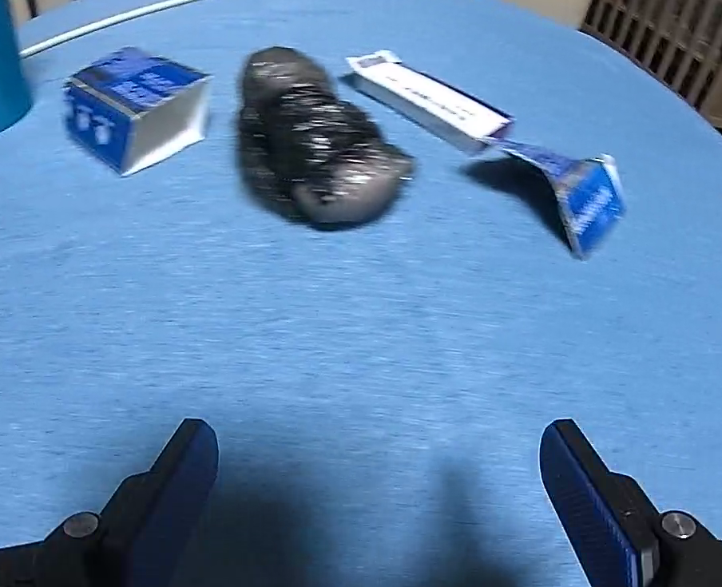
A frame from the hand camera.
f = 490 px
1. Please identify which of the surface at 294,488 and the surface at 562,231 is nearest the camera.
the surface at 294,488
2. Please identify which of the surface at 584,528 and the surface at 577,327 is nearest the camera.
the surface at 584,528
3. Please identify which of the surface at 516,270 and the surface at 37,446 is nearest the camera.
the surface at 37,446
